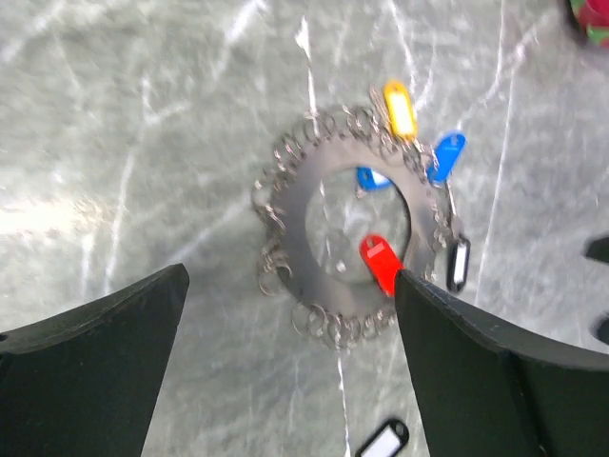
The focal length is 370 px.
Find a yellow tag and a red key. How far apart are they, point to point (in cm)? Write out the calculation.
Yellow tag: pixel (402, 123), depth ≈ 29.0 cm
Red key: pixel (377, 252), depth ≈ 27.2 cm
Gap in the image plane ≈ 10.3 cm
Depth gap = 29.0 − 27.2 = 1.8 cm
Distance = √(gap in the image plane² + depth gap²) = √(10.3² + 1.8²) = 10.5 cm
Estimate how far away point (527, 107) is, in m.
0.36
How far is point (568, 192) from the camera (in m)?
0.38
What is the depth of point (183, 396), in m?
0.22
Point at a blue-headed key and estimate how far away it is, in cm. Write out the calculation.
Location: (449, 149)
Edges: (431, 182), (458, 132)
Size in the image = √((458 − 431)² + (182 − 132)²) = 57 px
Physical size ≈ 4.3 cm
Depth = focal length × physical size ÷ size in the image = 370 × 4.3 ÷ 57 = 27.9 cm
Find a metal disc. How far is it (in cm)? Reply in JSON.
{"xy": [337, 154], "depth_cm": 26.7}
